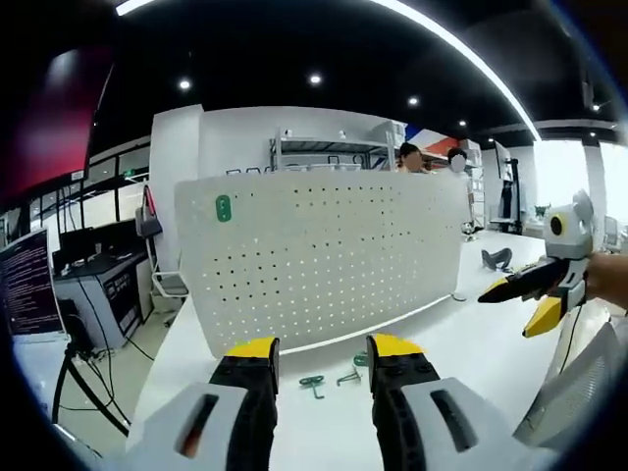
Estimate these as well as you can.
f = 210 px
[INFO] the spot at (x=231, y=182) distance from viewpoint: 1.0 ft
[INFO] the spot at (x=489, y=235) z distance from camera: 4.5 ft
[INFO] measured distance the spot at (x=178, y=145) to the spot at (x=394, y=115): 11.9 ft
